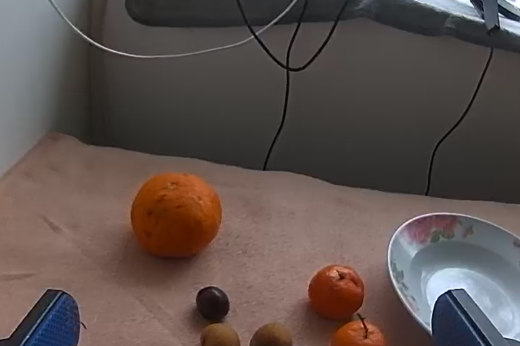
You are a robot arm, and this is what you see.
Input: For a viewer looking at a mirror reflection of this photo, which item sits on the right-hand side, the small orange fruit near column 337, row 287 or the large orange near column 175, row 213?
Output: the large orange
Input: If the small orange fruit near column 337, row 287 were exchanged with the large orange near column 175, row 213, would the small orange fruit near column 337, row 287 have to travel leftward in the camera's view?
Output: yes
